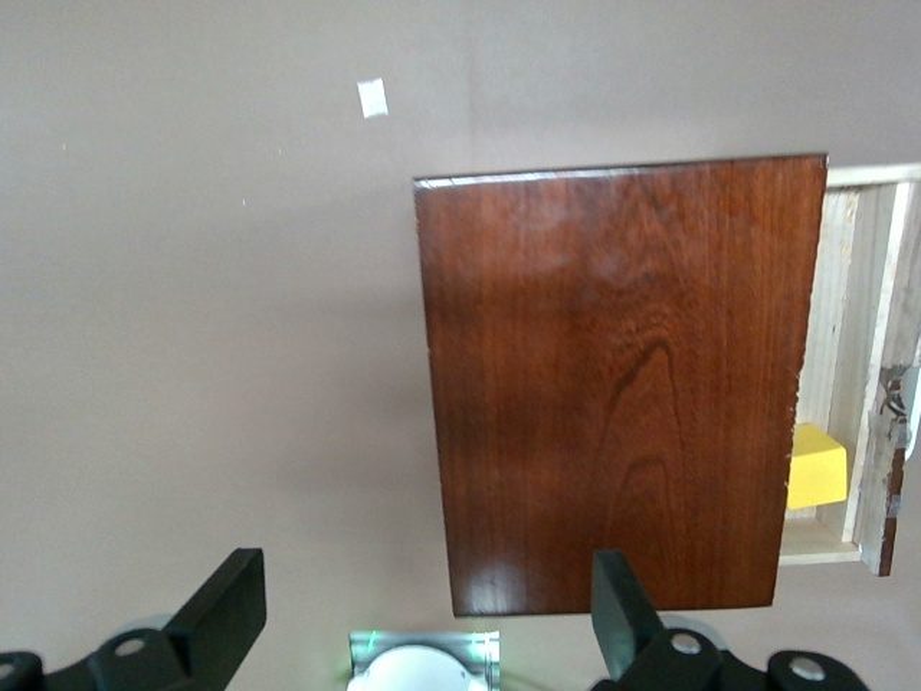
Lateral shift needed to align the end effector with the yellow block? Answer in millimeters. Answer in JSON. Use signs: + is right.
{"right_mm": 295}
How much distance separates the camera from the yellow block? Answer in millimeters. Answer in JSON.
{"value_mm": 443}
